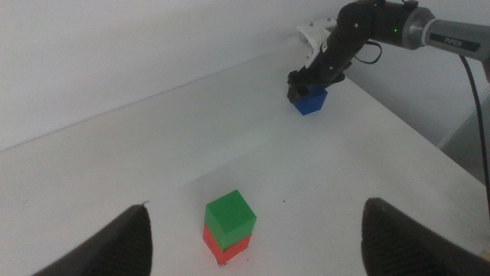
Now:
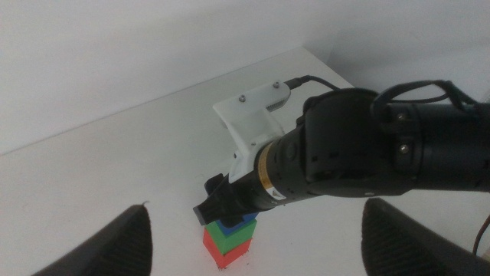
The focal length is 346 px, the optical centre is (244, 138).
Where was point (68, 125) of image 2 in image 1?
[68, 121]
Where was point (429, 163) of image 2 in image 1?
moved
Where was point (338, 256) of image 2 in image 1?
[337, 252]
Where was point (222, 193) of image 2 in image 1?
moved
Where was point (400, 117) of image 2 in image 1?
moved
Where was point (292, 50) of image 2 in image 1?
[292, 46]
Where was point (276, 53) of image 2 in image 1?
[275, 49]
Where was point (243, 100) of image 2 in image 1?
moved
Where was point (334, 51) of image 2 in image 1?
hidden
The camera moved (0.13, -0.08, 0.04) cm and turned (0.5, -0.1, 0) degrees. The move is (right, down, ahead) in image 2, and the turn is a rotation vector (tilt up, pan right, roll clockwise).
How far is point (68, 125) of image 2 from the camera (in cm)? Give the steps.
Match in image 1: (68, 121)
Lens distortion: small
Corrected for the turn = (68, 121) rotated by (-0.5, 0.1, 0) degrees = (69, 124)
Shift in x = 69 - 68 = 1 px, too small to triangulate
Depth ≈ 65.2 cm
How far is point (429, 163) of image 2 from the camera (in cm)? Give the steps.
Match in image 1: it moved, so can't triangulate
Depth ≈ 20.4 cm
